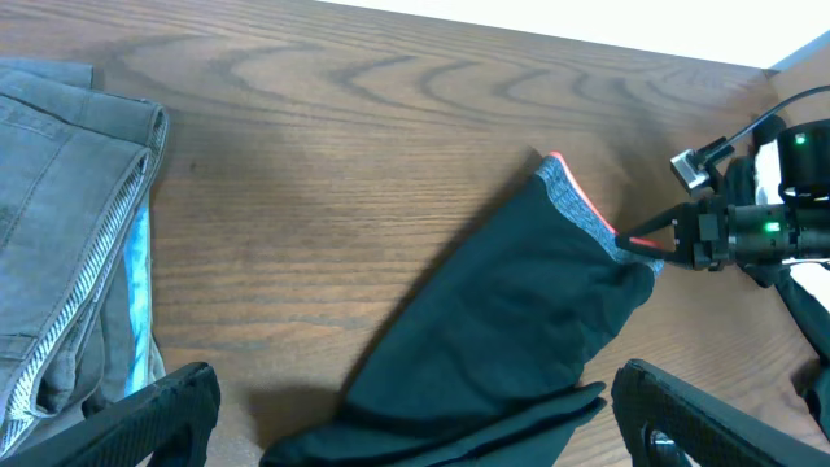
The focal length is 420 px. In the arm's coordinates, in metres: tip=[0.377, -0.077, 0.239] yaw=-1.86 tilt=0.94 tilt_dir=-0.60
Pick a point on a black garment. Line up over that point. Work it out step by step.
Black garment: at (464, 397)
Where the gripper would land: (281, 407)
Offset right in the picture ≈ 0.147 m
Offset up in the picture ≈ 0.010 m
Picture right, in the arm's axes = (cos(yaw), sin(yaw)) = (cos(-1.86), sin(-1.86)) = (-0.285, -0.958)
Picture up, in the arm's axes = (-sin(yaw), cos(yaw)) = (0.958, -0.285)
Move = offset right × picture right + offset up × picture up = 0.147 × (-0.285, -0.958) + 0.010 × (0.958, -0.285) = (-0.032, -0.144) m
Goal = tip + move = (0.377, -0.077) + (-0.032, -0.144) = (0.345, -0.221) m
Length of the move = √((-0.032)² + (-0.144)²) = 0.148 m
Lined up before moving (within 0.02 m)? 0.148 ≥ 0.02, so no
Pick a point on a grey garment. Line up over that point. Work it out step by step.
Grey garment: at (82, 135)
Where the gripper would land: (281, 407)
Offset right in the picture ≈ -0.144 m
Offset up in the picture ≈ 0.144 m
Picture right, in the arm's axes = (cos(yaw), sin(yaw)) = (cos(-1.86), sin(-1.86)) = (-0.285, -0.958)
Picture up, in the arm's axes = (-sin(yaw), cos(yaw)) = (0.958, -0.285)
Move = offset right × picture right + offset up × picture up = -0.144 × (-0.285, -0.958) + 0.144 × (0.958, -0.285) = (0.179, 0.097) m
Goal = tip + move = (0.377, -0.077) + (0.179, 0.097) = (0.556, 0.020) m
Length of the move = √(0.179² + 0.097²) = 0.204 m
Lined up before moving (within 0.02 m)? 0.204 ≥ 0.02, so no
